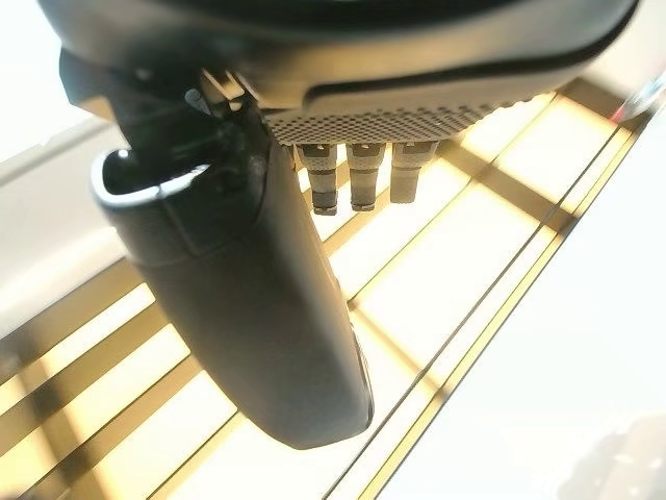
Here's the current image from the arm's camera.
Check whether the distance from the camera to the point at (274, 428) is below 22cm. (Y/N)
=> Y.
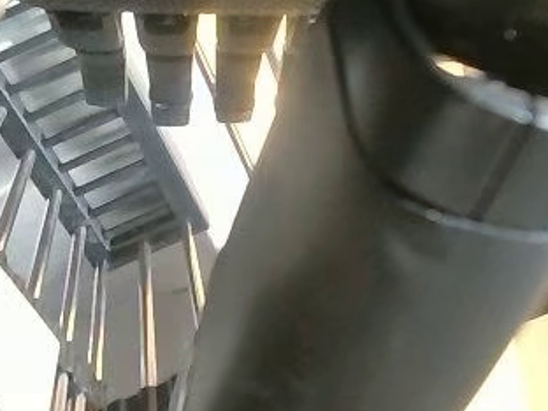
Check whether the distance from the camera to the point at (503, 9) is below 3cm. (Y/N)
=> N.
